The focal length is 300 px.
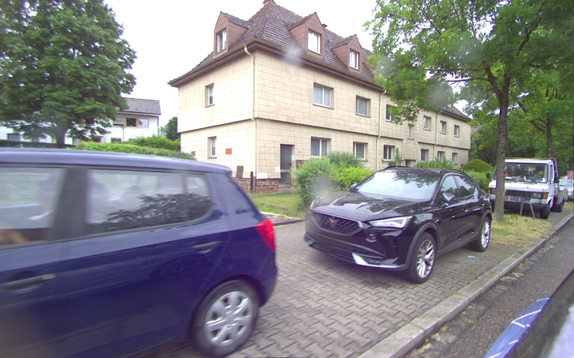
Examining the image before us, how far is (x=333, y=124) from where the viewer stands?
1594 cm

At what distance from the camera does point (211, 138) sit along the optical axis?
53.1 ft

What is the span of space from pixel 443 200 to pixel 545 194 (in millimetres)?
9122

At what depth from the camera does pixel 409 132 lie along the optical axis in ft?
71.8

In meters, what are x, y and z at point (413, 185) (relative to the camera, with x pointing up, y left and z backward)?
(-0.21, -2.85, -6.51)

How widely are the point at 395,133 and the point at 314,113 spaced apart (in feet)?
27.7

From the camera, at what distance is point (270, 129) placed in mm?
13211

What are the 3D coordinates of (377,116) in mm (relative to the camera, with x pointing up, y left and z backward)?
(3600, -5973, -18891)

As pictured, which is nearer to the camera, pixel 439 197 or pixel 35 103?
pixel 439 197

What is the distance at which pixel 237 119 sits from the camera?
13653mm

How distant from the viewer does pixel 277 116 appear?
1324 centimetres

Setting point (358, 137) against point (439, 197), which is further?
point (358, 137)

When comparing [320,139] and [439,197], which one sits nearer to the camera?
[439,197]

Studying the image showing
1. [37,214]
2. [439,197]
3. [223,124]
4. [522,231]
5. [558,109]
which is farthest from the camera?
[558,109]

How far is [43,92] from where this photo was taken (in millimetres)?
21065

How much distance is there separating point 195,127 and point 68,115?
13.1 meters

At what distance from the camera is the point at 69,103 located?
25.9 meters

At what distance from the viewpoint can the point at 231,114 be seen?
45.8ft

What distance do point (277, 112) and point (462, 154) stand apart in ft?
83.5

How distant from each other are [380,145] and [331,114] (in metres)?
5.47

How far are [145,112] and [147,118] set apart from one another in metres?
1.25

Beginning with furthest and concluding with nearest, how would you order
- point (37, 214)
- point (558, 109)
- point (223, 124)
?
1. point (558, 109)
2. point (223, 124)
3. point (37, 214)

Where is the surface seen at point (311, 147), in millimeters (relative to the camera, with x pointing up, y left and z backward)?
(1426, -1502, -15666)
